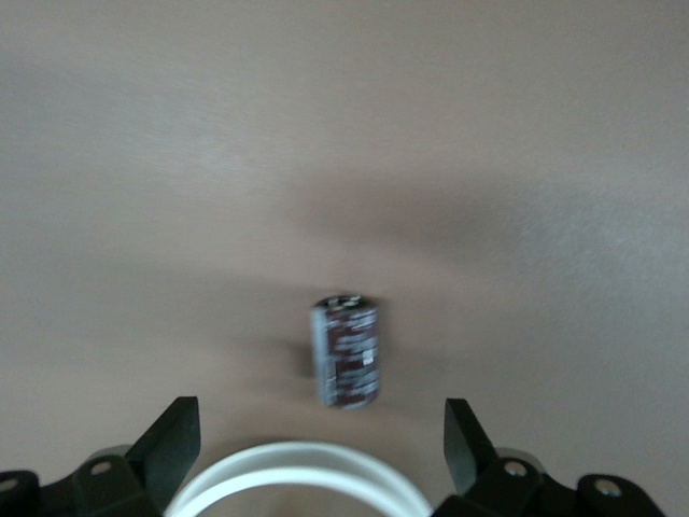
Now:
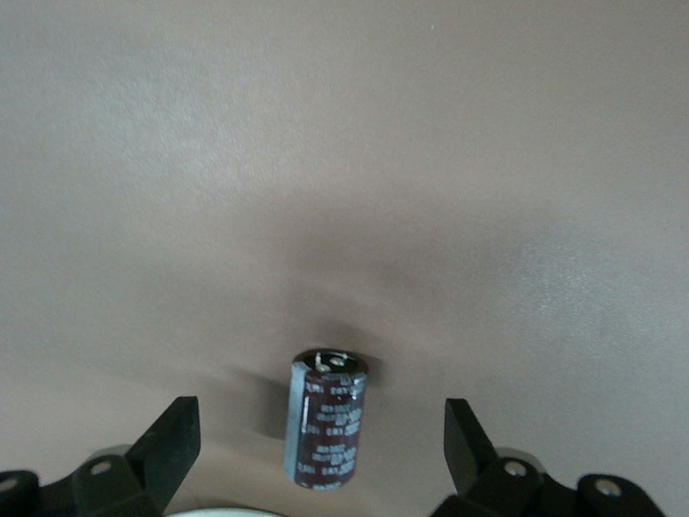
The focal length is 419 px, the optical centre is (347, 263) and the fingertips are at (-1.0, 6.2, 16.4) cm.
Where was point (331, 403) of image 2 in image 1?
[347, 334]
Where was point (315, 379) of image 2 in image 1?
[331, 317]
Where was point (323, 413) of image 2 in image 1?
[341, 343]
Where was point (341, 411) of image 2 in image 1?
[358, 340]
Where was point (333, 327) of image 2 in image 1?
[343, 278]
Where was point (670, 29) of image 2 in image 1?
out of view
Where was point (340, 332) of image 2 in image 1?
[351, 281]
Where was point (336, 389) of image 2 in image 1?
[350, 322]
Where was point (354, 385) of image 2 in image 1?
[367, 316]
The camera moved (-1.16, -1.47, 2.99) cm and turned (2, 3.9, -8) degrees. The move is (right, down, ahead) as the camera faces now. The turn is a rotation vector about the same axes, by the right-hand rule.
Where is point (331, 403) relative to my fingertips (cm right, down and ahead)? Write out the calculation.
In image 1: (347, 334)
Lens distortion: small
Without the rotation = (347, 334) rotated by (-2, -3.9, 8) degrees = (307, 347)
Parallax in y = 347 - 403 = -56 px
Pixels from centre = 347 - 263 = 84 px
Depth = (focal length * move down - pixels from centre * move ahead) / parallax = (419 * (-1.47) - 84 * 2.99) / (-56) = (-615.93 - 251.16) / (-56) = -867.09 / (-56) = 15.5 cm
Right of the camera = (x - centre x) * depth / focal length = (331 - 347) * 15.5 / 419 = -0.6 cm
Down from the camera = (y - centre y) * depth / focal length = (403 - 263) * 15.5 / 419 = 5.2 cm
From the fingertips = (right, down, depth) - fingertips = (-0.6, 5.2, 15.5) - (-1.0, 6.2, 16.4) = (0.4, -1.0, -0.9) cm
Between the fingers? maybe
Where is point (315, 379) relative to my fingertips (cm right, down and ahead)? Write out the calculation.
In image 1: (331, 317)
Lens distortion: small
Without the rotation = (331, 317) rotated by (-2, -3.9, 8) degrees = (294, 327)
Parallax in y = 327 - 379 = -52 px
Pixels from centre = 327 - 263 = 64 px
Depth = (focal length * move down - pixels from centre * move ahead) / parallax = (419 * (-1.47) - 64 * 2.99) / (-52) = (-615.93 - 191.36) / (-52) = -807.29 / (-52) = 15.5 cm
Right of the camera = (x - centre x) * depth / focal length = (315 - 347) * 15.5 / 419 = -1.2 cm
Down from the camera = (y - centre y) * depth / focal length = (379 - 263) * 15.5 / 419 = 4.3 cm
From the fingertips = (right, down, depth) - fingertips = (-1.2, 4.3, 15.5) - (-1.0, 6.2, 16.4) = (-0.2, -1.9, -0.9) cm
Between the fingers? no
